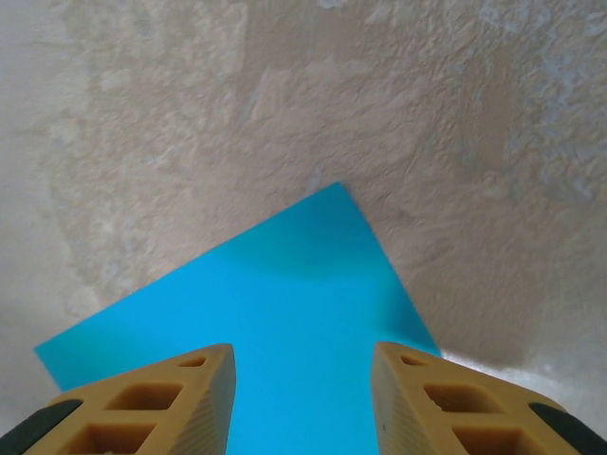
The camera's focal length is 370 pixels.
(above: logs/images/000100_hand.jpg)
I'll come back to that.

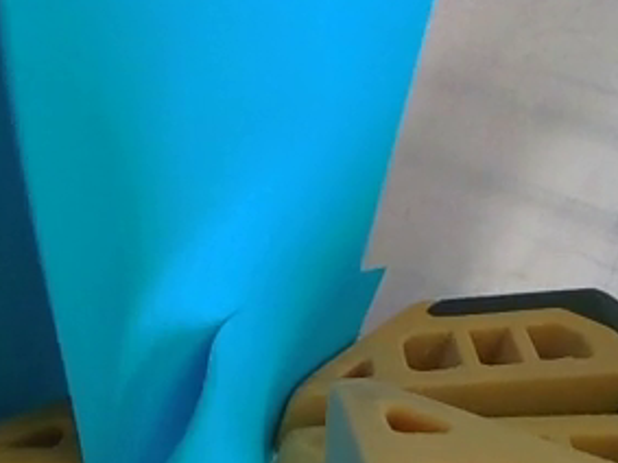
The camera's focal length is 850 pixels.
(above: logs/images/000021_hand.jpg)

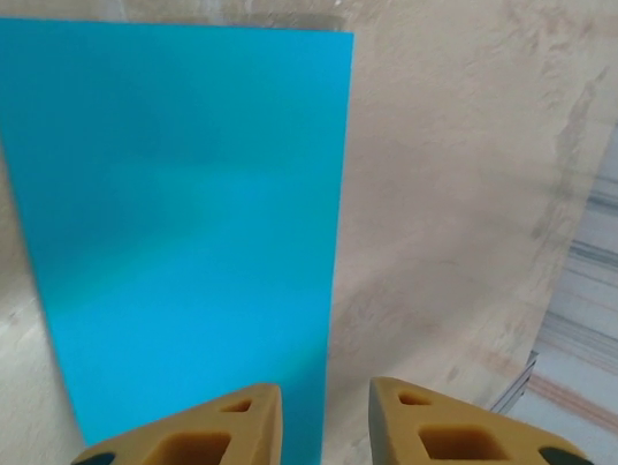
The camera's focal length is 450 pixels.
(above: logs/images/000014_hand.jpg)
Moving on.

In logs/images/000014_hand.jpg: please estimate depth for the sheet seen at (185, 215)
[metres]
Around 0.120 m.
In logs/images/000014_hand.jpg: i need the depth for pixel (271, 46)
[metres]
0.123 m from the camera.
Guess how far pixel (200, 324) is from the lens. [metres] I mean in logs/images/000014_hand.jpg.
Maybe 0.138 m.
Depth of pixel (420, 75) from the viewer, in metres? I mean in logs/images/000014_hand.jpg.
It's roughly 0.184 m from the lens.
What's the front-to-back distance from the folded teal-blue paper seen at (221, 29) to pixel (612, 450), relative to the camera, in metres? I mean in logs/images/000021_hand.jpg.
0.051 m, approximately.
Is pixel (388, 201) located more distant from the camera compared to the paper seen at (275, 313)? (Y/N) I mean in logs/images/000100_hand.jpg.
N
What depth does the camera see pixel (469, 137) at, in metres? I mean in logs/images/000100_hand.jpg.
That's 0.077 m.
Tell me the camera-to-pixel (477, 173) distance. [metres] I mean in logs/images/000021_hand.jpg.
The depth is 0.211 m.
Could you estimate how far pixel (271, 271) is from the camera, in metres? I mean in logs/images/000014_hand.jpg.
Approximately 0.154 m.
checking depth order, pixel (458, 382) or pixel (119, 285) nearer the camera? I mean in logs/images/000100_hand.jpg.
That would be pixel (458, 382).
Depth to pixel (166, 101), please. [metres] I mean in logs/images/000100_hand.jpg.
Roughly 0.106 m.
